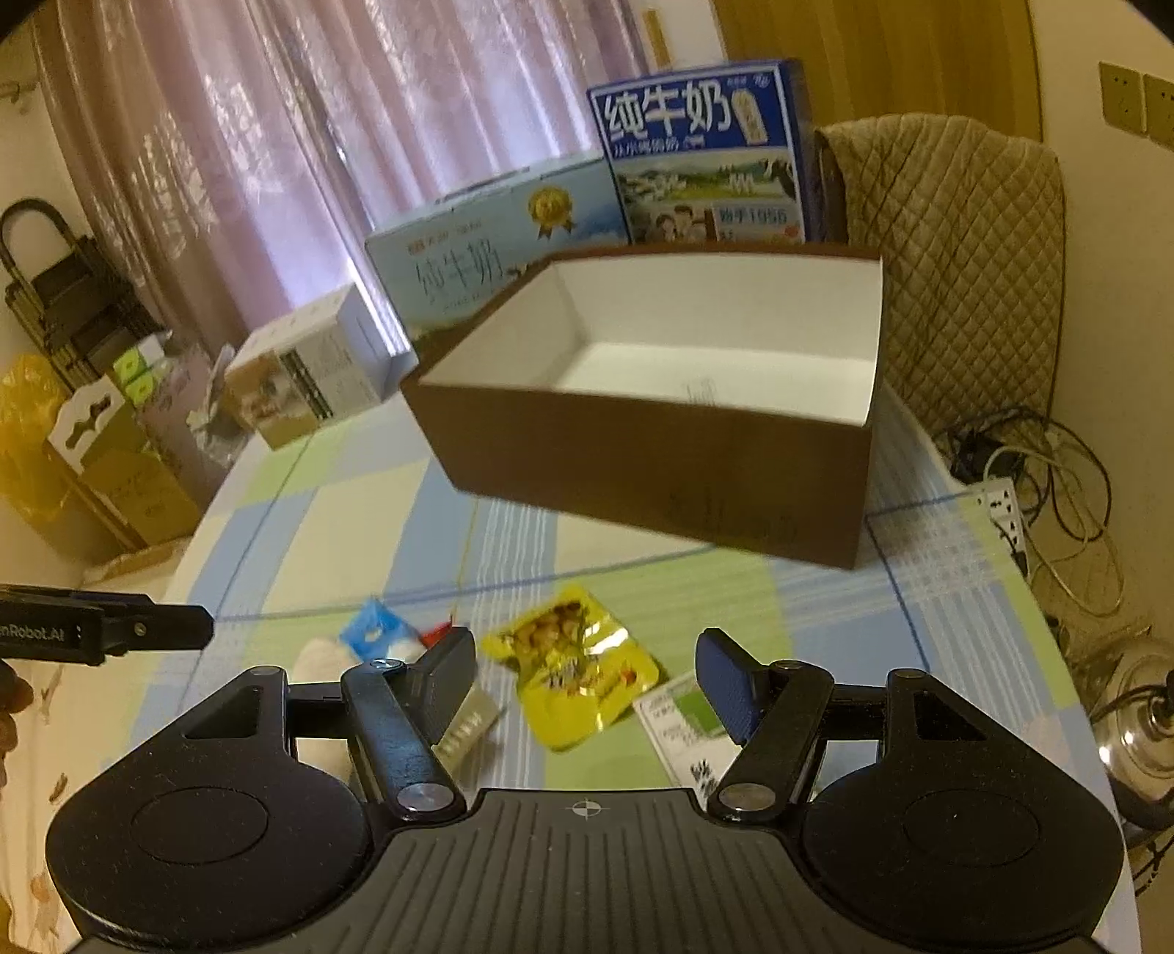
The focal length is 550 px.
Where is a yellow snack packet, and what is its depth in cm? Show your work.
Position in the image: (580, 667)
Edge pixels: (520, 697), (627, 631)
Size in the image = √((627 - 520)² + (697 - 631)²) = 126 px
True size ≈ 7.6 cm
Depth = focal length · true size / size in the image = 550 · 7.6 / 126 = 33.2 cm
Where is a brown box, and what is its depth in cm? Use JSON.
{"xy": [560, 372], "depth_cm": 58.2}
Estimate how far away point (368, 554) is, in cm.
46.3
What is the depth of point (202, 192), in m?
1.169
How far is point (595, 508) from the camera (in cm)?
40.5
